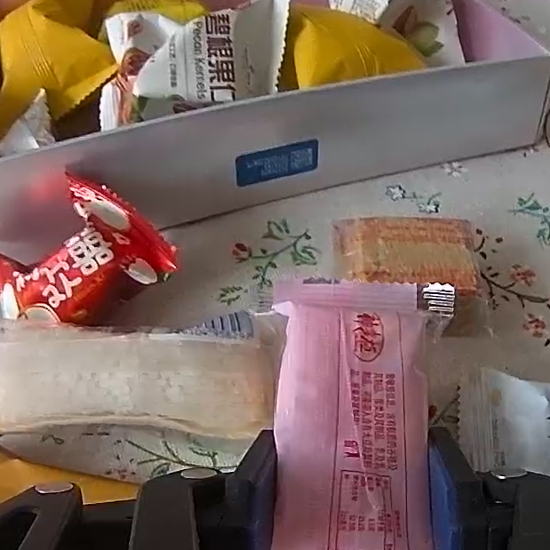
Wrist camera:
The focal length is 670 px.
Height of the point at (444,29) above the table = 4 centimetres
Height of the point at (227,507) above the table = 7 centimetres
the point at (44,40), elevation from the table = 5 centimetres
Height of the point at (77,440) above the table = 0 centimetres
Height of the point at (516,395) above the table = 2 centimetres
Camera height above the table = 16 centimetres
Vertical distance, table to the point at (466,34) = 3 centimetres
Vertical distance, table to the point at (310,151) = 2 centimetres
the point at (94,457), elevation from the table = 0 centimetres
